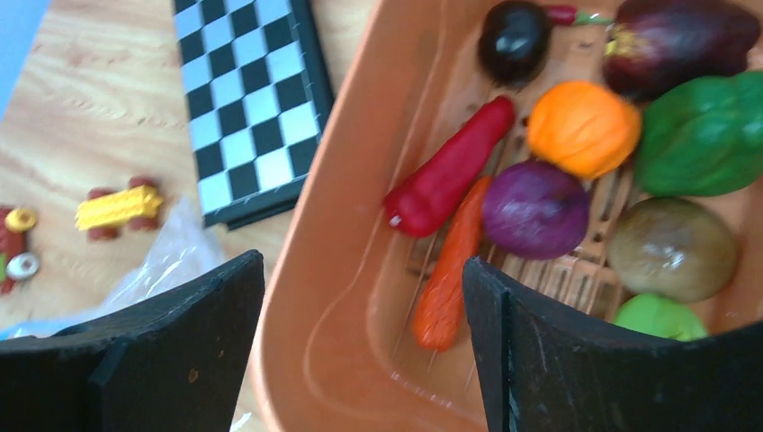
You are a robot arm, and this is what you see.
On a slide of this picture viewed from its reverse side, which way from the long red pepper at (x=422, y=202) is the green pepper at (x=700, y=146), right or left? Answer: left
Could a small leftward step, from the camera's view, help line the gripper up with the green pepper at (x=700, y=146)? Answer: no
